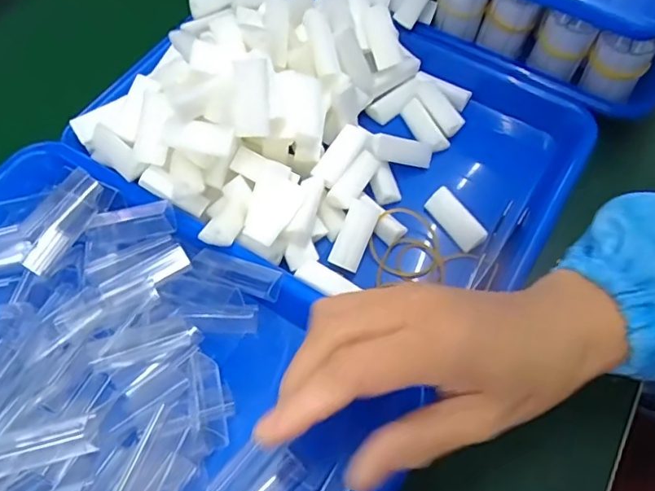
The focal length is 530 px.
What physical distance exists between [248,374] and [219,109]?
0.532ft

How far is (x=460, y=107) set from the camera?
16.68 inches

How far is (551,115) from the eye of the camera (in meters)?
0.41

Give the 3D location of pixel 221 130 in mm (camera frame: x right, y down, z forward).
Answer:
(-65, -70, 321)

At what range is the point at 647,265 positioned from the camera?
24.5cm

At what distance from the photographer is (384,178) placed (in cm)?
37.7

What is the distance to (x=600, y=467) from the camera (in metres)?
0.35

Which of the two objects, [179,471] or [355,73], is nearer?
[179,471]

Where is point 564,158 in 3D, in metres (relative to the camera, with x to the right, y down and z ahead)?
(0.176, -0.065, 0.402)

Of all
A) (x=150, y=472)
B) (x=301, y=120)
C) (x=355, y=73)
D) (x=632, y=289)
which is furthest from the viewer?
(x=355, y=73)

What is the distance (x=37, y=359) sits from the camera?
300 mm

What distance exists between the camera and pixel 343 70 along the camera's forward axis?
15.14 inches

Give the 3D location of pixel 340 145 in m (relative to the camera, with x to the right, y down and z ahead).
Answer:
(0.008, -0.069, 0.365)

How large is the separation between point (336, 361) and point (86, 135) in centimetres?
26.5

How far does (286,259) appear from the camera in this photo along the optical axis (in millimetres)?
352

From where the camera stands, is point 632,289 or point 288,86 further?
point 288,86

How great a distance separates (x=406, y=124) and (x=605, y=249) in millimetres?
198

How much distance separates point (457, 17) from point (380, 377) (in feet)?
1.11

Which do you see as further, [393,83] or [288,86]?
[393,83]

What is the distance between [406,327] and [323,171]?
0.17m

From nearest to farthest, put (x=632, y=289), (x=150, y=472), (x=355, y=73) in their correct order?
(x=632, y=289) → (x=150, y=472) → (x=355, y=73)

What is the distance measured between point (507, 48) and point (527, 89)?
0.06 m

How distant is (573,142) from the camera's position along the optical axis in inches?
15.87
